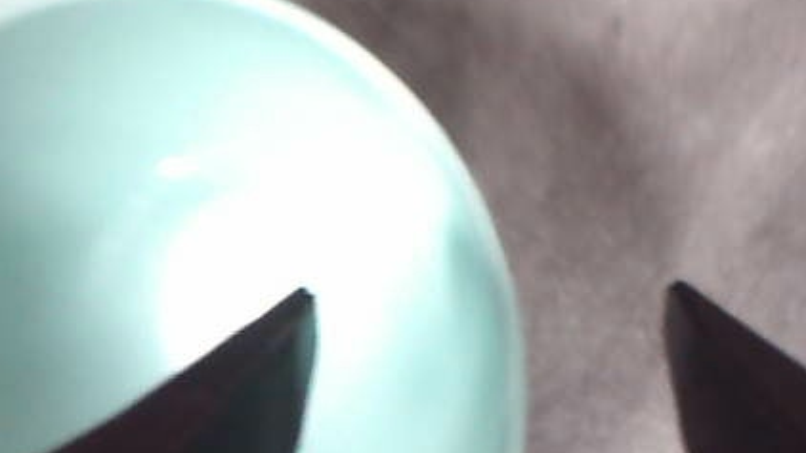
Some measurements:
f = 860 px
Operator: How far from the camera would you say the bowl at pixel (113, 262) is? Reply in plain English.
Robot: The depth is 6.9 in.
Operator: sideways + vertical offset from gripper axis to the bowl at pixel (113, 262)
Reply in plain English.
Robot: You'd move 3.0 in left and 0.8 in down.
